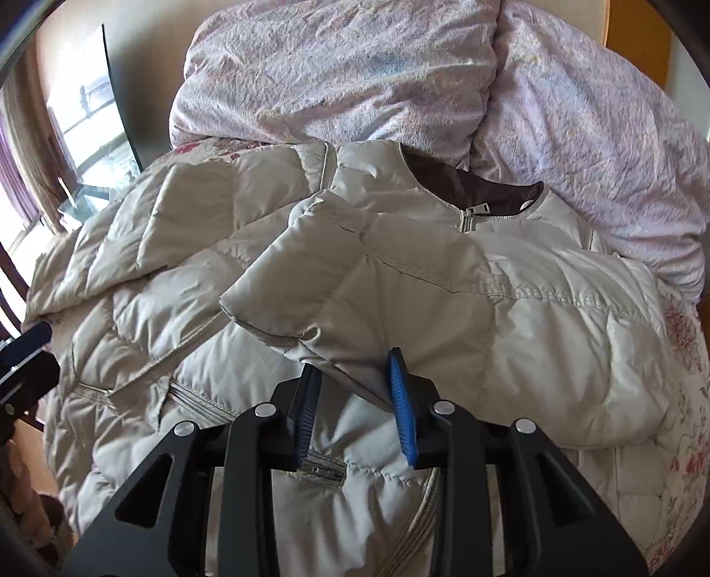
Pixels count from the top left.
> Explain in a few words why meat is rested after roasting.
So it keeps its juices when cut.
> What is the distance between the camera and the spot at pixel 355,80, in cm? Digits only.
31.4
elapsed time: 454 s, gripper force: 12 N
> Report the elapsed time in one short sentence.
The elapsed time is 454 s.
> What distance is point 416,111 from the camera at, in cm? Digits only.
29.7
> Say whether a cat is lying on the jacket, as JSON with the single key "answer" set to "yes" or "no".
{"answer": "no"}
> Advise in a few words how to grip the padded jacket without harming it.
Pinch the fabric gently, avoiding the zips.
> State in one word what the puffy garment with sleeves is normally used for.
Warmth
